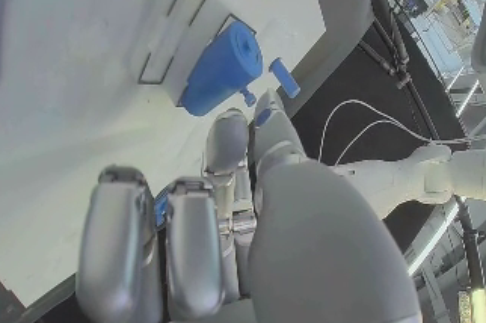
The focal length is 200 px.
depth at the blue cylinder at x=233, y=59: 0.113 metres
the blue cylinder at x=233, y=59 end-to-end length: 0.061 metres
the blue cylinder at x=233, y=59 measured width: 0.034 metres
